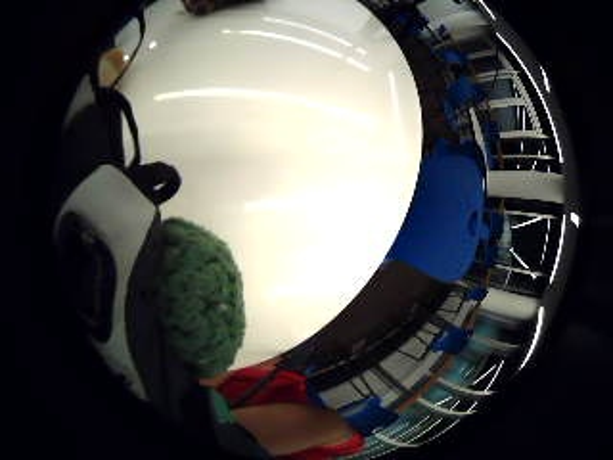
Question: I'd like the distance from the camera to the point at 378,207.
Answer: Approximately 6.9 inches.

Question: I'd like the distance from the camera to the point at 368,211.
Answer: Approximately 6.6 inches.

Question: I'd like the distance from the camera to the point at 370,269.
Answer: Approximately 7.3 inches.

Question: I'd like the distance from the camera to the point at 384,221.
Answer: Approximately 7.2 inches.

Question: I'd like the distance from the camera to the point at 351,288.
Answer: Approximately 6.9 inches.

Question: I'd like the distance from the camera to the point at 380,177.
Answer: Approximately 6.7 inches.

